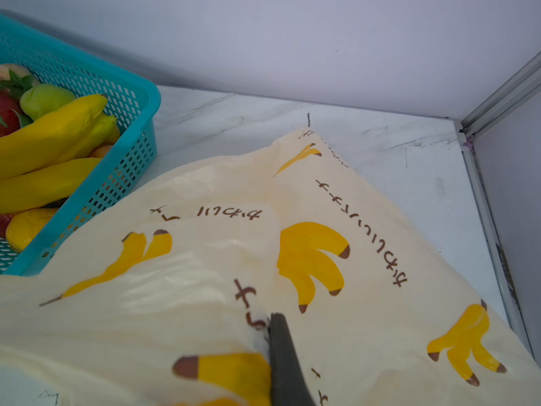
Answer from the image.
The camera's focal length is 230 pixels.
If you measured straight from the spot at 39,211 to the orange pear at 27,225 with a ruler, what would you get? (in inches)
0.7 inches.
Would the orange pear at 27,225 be farther from the viewpoint than the spot at 412,31? (Y/N)
N.
In three-dimensional space, how far apart are the spot at 357,149 and the green pear at 45,100? (in inches)
18.5 inches.
Estimate how far from the lens the green pear at 45,100 is. (in inches)
12.1 inches.
am i right that the spot at 39,211 is further from camera than the spot at 357,149
(Y/N)
N.
Estimate the real-world distance between the spot at 372,174 and the spot at 10,90. (in inches)
21.7 inches.
